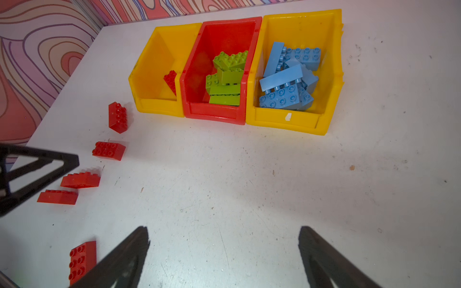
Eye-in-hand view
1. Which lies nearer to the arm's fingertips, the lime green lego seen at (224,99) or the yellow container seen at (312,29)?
the lime green lego
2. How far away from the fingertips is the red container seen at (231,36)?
34.5 cm
